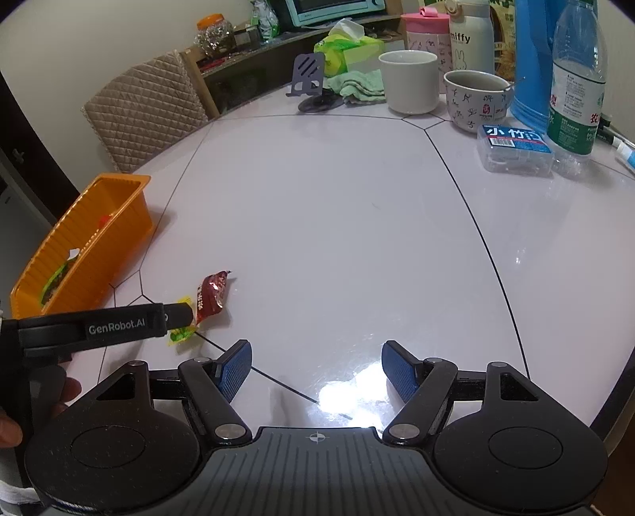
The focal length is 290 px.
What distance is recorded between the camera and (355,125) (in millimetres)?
383

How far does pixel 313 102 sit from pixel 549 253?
0.444 meters

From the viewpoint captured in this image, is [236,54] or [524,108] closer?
[524,108]

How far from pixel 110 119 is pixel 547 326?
1.311m

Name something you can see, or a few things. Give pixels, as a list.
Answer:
- clear plastic box (515, 149)

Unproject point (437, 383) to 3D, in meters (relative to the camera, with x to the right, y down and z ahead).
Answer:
(0.035, 0.032, 0.078)

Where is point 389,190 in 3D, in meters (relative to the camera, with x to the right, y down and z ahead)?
(0.074, -0.085, 0.286)

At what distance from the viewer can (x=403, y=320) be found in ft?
0.677

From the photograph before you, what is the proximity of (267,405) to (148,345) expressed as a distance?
14.2cm

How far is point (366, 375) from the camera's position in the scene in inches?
7.47

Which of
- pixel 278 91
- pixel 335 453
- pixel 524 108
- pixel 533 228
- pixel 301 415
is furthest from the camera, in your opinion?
pixel 278 91

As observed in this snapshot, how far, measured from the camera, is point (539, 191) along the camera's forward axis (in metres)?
0.240

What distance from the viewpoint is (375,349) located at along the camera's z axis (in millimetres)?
199

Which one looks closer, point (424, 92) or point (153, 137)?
point (424, 92)

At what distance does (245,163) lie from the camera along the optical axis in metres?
0.390

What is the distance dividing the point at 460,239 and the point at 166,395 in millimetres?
239

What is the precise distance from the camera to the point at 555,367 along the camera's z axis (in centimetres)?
15.1

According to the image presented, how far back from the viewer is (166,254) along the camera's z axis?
31.8 centimetres
